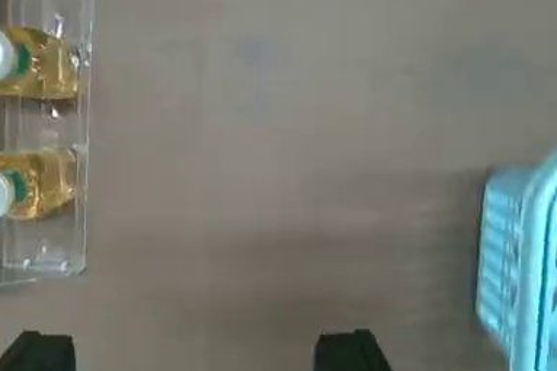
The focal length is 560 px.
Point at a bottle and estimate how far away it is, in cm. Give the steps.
Pixel: (23, 61)
Edge pixels: (16, 26), (16, 95)
Size in pixels = 95 − 26 = 69 px
Real size ≈ 5.9 cm
Distance from the camera = focal length × real size / size in pixels = 560 × 5.9 / 69 = 47.9 cm
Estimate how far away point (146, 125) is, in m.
0.580
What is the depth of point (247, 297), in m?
0.589
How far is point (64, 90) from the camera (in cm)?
54.4
